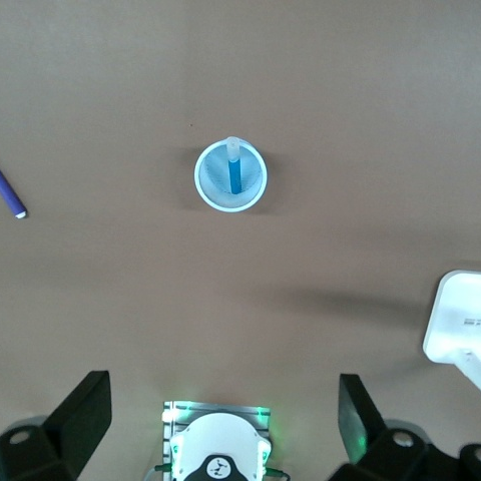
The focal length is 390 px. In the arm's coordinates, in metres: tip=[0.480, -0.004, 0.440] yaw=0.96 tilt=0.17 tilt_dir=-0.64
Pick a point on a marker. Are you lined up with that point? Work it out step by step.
Marker: at (232, 171)
Spot straight below the gripper: (243, 211)
Error right in the image ≈ -0.016 m
Error up in the image ≈ 0.044 m
Image right, in the arm's axes = (cos(yaw), sin(yaw)) = (cos(0.96), sin(0.96)) = (0.574, 0.819)
Image up, in the arm's axes = (-sin(yaw), cos(yaw)) = (-0.819, 0.574)
Move = error right * image right + error up * image up = -0.016 * (0.574, 0.819) + 0.044 * (-0.819, 0.574) = (-0.045, 0.012) m
New position = tip + move = (0.480, -0.004) + (-0.045, 0.012) = (0.435, 0.008) m
Distance to move = sqrt((-0.045)^2 + 0.012^2) = 0.047 m
Lined up (within 0.02 m)? 0.047 >= 0.02, so no
